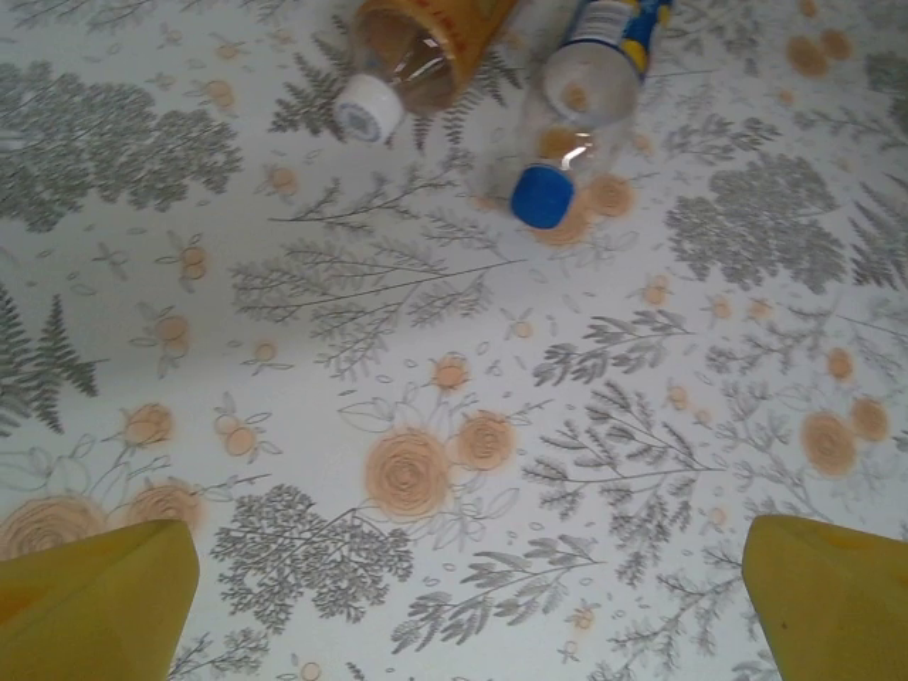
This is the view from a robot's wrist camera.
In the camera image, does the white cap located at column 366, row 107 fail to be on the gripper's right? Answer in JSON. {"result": "yes"}
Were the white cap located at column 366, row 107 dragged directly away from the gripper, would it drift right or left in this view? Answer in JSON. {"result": "left"}
